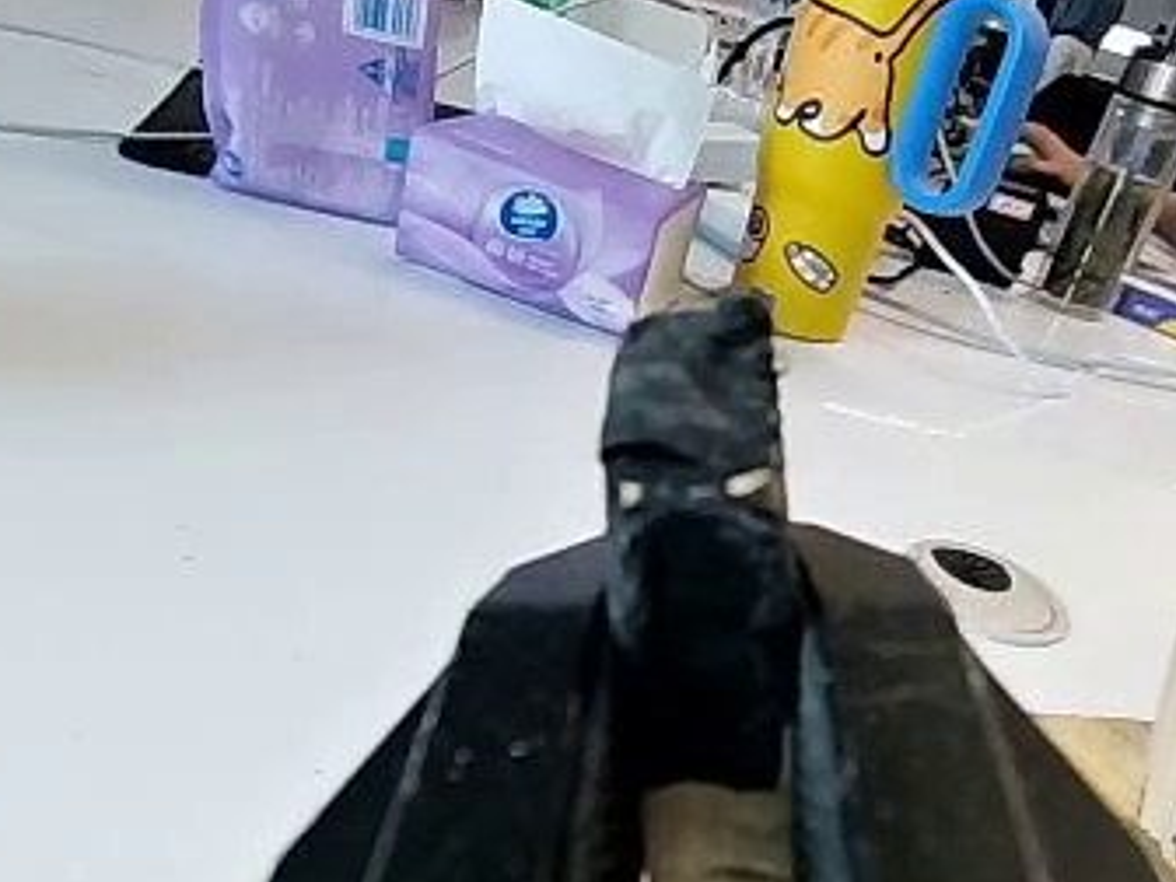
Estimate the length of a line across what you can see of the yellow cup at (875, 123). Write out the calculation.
Physical span: about 11.6 cm
Edge pixels: (779, 95), (1004, 161)
Span in pixels = sqrt((1004 - 779)^2 + (161 - 95)^2) = 234 px
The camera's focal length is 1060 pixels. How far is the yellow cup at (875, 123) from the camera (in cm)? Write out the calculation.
Distance = focal length * physical span / span in pixels = 1060 * 11.6 / 234 = 52.5 cm
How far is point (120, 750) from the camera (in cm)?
19.3
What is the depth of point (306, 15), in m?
0.473
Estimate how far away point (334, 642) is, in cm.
23.4
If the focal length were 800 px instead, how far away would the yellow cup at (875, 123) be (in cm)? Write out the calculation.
Distance = focal length * physical span / span in pixels = 800 * 11.6 / 234 = 39.7 cm
